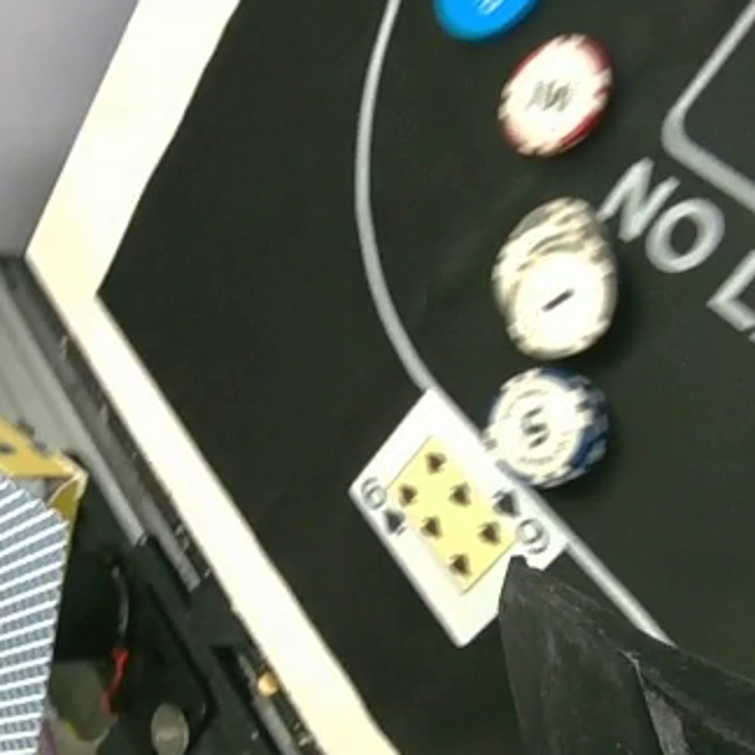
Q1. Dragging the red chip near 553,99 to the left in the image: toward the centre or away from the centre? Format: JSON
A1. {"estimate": "toward the centre"}

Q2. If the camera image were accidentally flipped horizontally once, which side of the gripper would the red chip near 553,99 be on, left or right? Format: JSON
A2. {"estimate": "left"}

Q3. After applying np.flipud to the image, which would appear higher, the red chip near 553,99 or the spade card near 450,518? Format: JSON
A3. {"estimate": "the spade card"}

